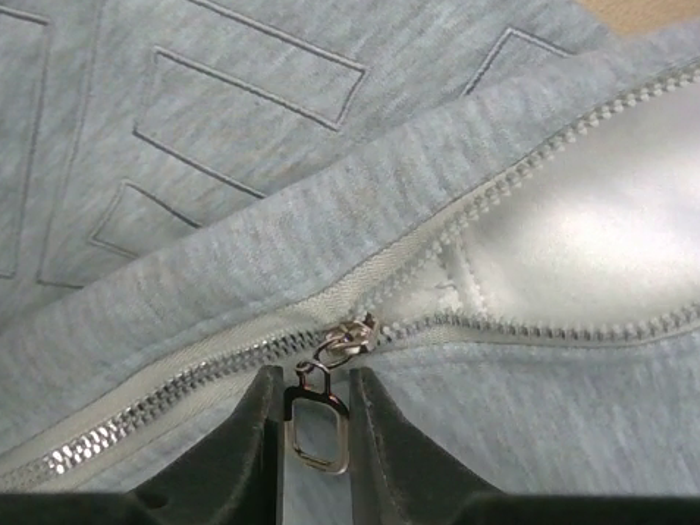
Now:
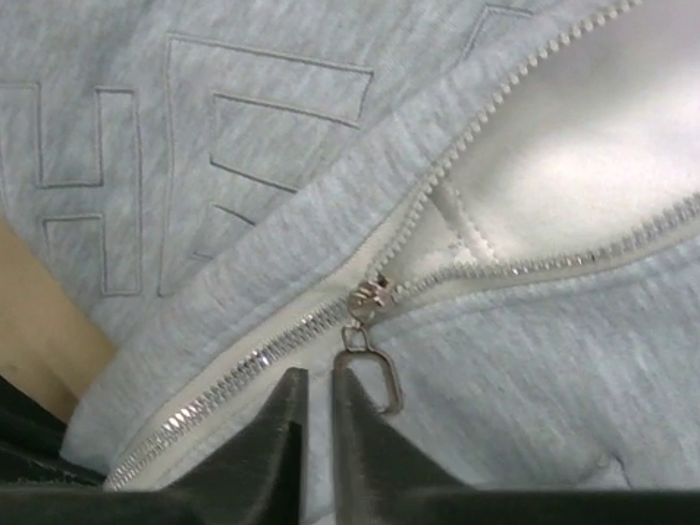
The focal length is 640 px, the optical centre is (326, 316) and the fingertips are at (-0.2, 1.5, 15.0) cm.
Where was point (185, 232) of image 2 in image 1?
[85, 210]
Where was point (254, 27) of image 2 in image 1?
out of view
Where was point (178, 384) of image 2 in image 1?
[84, 399]
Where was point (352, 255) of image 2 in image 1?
[334, 285]
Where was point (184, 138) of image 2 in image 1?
[104, 96]
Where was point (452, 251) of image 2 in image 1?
[439, 292]
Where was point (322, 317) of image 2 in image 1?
[279, 344]
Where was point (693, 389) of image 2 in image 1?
[668, 472]
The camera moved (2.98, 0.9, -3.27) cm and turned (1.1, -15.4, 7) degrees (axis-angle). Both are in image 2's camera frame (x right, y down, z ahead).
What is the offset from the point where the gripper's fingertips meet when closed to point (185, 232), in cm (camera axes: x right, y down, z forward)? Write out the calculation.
Same point in image 1: (85, 210)
Lens distortion: small
With the camera's turn undone = (85, 210) rotated by (-1.1, 15.4, -7) degrees = (258, 247)
Disparity in x = 258 - 185 = 73 px
Pixels from centre = 258 - 326 = -68 px
Depth = (focal length · move right - pixels from centre · move ahead) / disparity = (640 · 2.98 - (-68) · (-3.27)) / 73 = (1907.2 - 222.36) / 73 = 1684.84 / 73 = 23.1 cm
Right of the camera = (x - centre x) · depth / focal length = (185 - 326) · 23.1 / 640 = -5.1 cm
Down from the camera = (y - centre y) · depth / focal length = (232 - 316) · 23.1 / 640 = -3.0 cm
From the fingertips = (right, down, depth) - fingertips = (-5.1, -3.0, 23.1) - (-0.2, 1.5, 15.0) = (-4.9, -4.5, 8.1) cm
Would the fingertips close on that exact spot? no
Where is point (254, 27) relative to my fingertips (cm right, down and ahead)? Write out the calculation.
Same point in image 1: out of view, so can't triangulate
Depth ≈ 19.1 cm
Right of the camera = (x - centre x) · depth / focal length = (254 - 326) · 19.1 / 640 = -2.1 cm
Down from the camera = (y - centre y) · depth / focal length = (27 - 316) · 19.1 / 640 = -8.6 cm
From the fingertips = (right, down, depth) - fingertips = (-2.1, -8.6, 19.1) - (-0.2, 1.5, 15.0) = (-1.9, -10.1, 4.1) cm
Would the fingertips close on that exact spot? no
